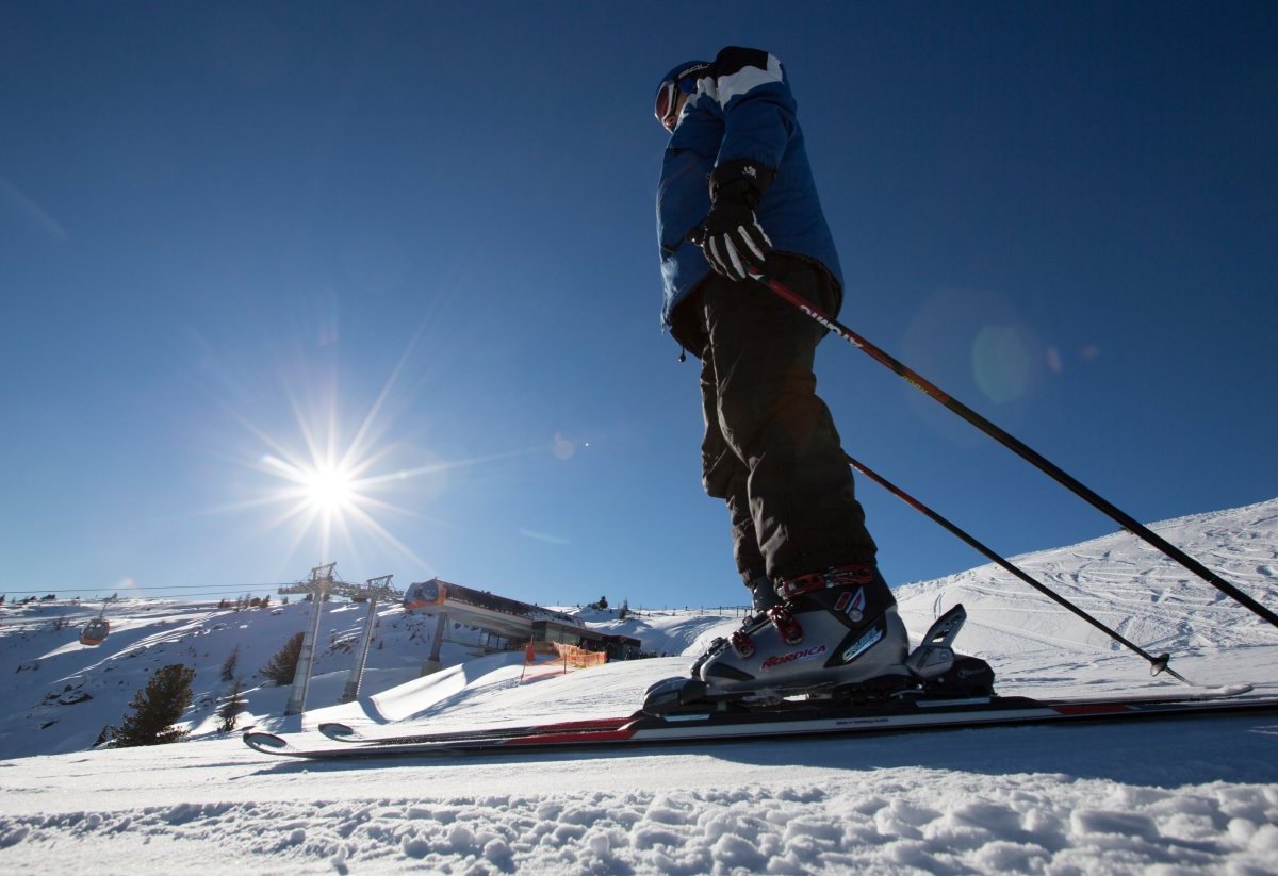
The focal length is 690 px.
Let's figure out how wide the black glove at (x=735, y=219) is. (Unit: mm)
113mm
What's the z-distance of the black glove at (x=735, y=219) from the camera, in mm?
1357mm
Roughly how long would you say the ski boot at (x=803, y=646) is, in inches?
17.9in
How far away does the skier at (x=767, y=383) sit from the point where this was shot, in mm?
1323mm
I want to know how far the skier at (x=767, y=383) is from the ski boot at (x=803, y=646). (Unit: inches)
19.1in
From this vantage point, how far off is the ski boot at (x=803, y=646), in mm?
1167mm
